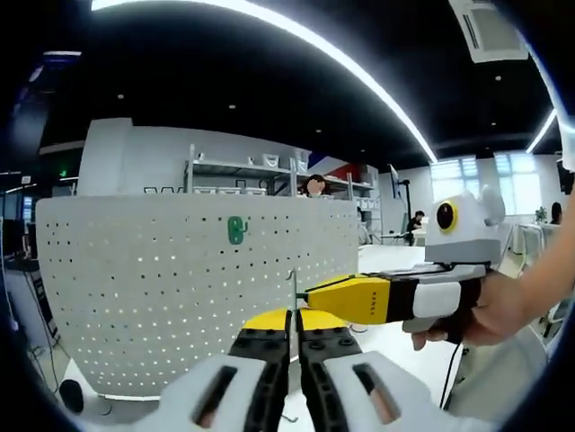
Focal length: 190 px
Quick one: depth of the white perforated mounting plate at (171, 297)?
0.22 m

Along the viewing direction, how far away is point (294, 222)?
0.37 m

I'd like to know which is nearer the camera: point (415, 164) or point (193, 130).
point (193, 130)

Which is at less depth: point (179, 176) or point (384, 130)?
point (179, 176)

